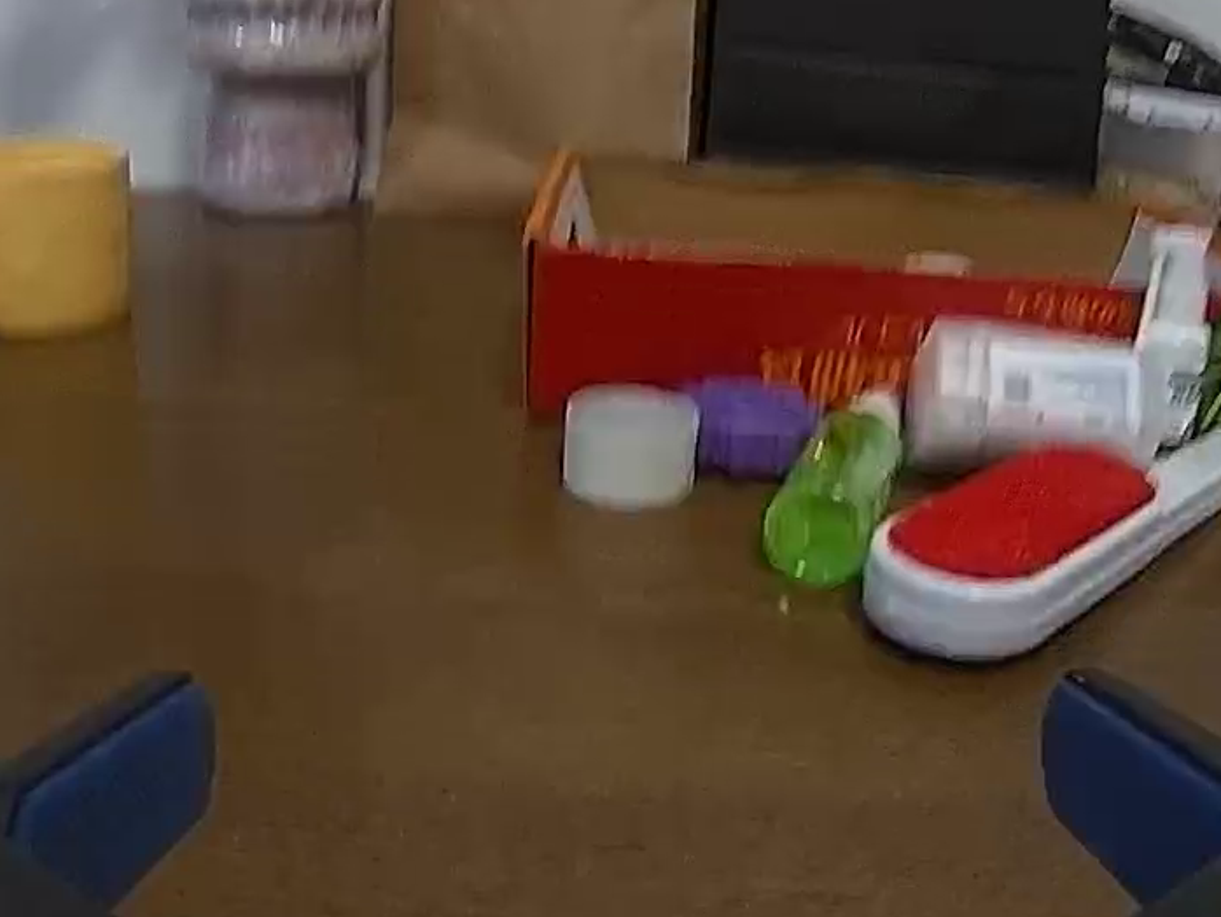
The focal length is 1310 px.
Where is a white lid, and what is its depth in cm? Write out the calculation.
Pixel: (623, 434)
Opposite edges: (564, 444), (695, 450)
Apparent size = sqrt((695 - 564)**2 + (450 - 444)**2) = 131 px
True size ~ 4.3 cm
Distance from the camera = focal length * true size / apparent size = 1310 * 4.3 / 131 = 43.0 cm
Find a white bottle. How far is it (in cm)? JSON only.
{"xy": [1178, 286], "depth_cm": 45.7}
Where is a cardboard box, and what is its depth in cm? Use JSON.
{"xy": [662, 270], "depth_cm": 47.9}
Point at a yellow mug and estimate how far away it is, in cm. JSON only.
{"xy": [30, 223], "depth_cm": 54.1}
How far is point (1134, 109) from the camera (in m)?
0.79
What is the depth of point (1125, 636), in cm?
36.1
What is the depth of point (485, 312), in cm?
63.2
